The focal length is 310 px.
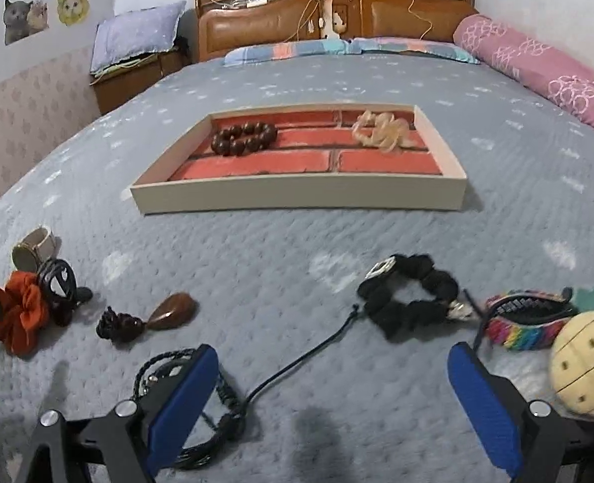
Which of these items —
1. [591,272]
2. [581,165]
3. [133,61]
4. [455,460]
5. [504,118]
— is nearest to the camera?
[455,460]

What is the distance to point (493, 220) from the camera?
237mm

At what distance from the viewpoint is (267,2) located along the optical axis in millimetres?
1478

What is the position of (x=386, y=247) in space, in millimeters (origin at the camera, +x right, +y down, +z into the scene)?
(69, 4, 229)

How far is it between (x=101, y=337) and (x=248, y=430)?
0.407 feet

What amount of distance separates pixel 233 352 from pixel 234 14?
2045 mm

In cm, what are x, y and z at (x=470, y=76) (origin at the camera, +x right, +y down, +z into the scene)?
(58.1, -58.8, 83.3)

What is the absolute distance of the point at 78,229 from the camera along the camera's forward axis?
0.31 m

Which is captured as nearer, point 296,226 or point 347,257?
point 347,257

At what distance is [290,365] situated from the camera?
161mm

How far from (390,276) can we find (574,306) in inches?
5.14

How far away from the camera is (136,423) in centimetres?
6.4

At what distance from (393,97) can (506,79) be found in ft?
2.50

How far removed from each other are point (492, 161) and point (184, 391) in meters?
0.39

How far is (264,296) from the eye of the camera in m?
0.20

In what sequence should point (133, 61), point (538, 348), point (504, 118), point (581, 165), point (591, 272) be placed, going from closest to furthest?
point (538, 348) < point (591, 272) < point (581, 165) < point (504, 118) < point (133, 61)

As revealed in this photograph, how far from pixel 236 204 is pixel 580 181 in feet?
1.43

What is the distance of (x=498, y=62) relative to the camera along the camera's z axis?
3.117ft

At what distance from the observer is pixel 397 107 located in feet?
1.36

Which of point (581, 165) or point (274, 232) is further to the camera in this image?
point (581, 165)

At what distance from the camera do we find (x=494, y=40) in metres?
1.02

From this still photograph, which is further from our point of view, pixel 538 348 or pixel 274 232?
pixel 274 232

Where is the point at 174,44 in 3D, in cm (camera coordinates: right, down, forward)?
(-81.4, -125.0, 155.3)
